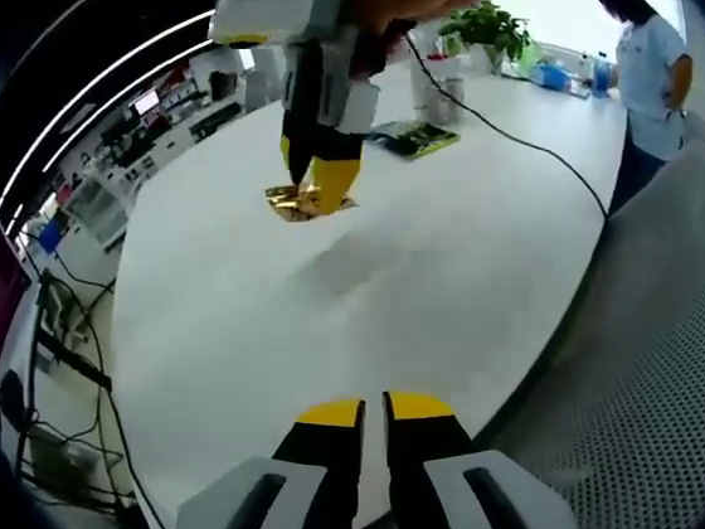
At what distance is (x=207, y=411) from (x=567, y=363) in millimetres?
279

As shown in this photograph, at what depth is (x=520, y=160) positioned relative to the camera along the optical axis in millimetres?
293

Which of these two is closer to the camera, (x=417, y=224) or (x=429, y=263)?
(x=429, y=263)

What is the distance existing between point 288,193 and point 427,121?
1.080 feet

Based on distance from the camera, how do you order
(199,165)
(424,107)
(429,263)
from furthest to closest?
1. (199,165)
2. (424,107)
3. (429,263)

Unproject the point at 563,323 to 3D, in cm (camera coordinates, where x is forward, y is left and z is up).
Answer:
(15.2, -15.9, -4.4)

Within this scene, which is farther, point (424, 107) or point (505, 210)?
point (424, 107)

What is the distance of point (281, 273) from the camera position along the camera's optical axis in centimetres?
25.1

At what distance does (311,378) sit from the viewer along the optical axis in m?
0.176

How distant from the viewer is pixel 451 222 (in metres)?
0.244

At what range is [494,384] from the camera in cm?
14.1

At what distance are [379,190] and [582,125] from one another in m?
0.518

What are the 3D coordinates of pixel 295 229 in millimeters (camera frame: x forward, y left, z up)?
(291, 64, 38)

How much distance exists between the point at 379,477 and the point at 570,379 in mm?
144

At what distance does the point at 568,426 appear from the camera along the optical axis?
0.344 feet

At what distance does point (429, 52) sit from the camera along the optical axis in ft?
1.089

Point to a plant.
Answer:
(486, 25)

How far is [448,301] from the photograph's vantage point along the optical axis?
0.190 meters
